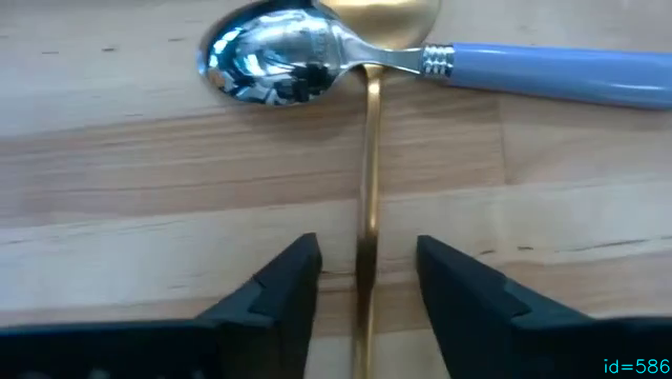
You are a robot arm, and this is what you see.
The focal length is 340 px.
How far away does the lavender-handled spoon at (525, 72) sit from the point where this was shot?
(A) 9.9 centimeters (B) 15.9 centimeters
A
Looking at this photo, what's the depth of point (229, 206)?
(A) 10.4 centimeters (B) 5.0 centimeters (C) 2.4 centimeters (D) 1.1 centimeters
A
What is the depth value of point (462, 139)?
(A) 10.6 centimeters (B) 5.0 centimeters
A
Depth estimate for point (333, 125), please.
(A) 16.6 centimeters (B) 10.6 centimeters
B
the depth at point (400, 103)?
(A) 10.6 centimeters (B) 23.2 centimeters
A
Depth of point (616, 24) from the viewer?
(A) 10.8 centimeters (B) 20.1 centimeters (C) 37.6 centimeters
A
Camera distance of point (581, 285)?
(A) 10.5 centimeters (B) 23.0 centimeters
A
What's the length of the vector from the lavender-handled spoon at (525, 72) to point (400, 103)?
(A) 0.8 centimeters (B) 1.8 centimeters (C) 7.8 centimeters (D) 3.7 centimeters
D
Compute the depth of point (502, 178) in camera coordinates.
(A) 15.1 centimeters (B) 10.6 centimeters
B
